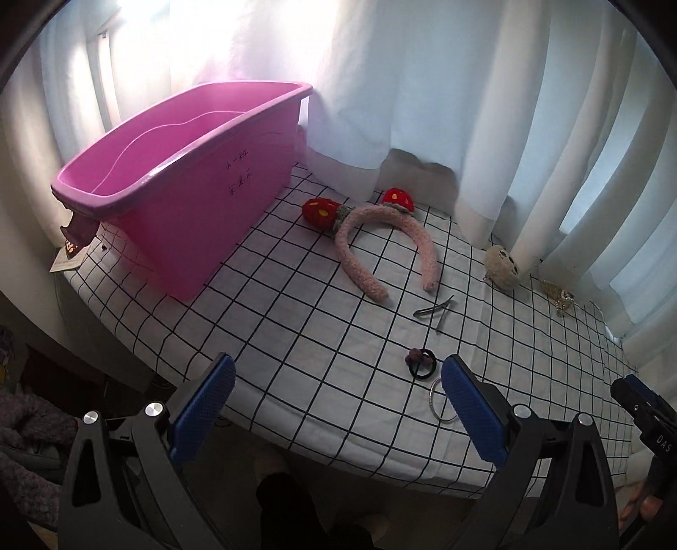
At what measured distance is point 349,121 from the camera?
1.079 feet

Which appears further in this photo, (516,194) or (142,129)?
(516,194)

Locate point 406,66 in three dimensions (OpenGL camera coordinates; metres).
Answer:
(0.103, 0.329, -0.282)

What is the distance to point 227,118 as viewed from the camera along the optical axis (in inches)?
15.12

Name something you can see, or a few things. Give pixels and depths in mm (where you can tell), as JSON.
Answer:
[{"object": "pink bin", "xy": [177, 178], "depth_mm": 176}, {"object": "thin bangle", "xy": [442, 400]}, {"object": "strawberry headband", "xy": [372, 245], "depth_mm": 381}, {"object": "black hair tie", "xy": [420, 363]}]

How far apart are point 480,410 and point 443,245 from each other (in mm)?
367

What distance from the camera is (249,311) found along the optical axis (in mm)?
297

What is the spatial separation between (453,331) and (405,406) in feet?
0.393

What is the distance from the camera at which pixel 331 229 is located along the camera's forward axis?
36.2 cm

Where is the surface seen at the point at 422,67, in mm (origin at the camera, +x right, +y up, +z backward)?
(129, 331, -279)

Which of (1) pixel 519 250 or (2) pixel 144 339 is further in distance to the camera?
(1) pixel 519 250

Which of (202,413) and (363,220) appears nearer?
(202,413)

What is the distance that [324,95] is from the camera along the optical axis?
310 millimetres

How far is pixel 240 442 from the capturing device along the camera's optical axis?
77.7 cm

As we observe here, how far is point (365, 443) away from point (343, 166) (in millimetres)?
395

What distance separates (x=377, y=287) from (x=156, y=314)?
0.287m

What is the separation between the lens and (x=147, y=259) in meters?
0.207

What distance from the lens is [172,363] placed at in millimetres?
248
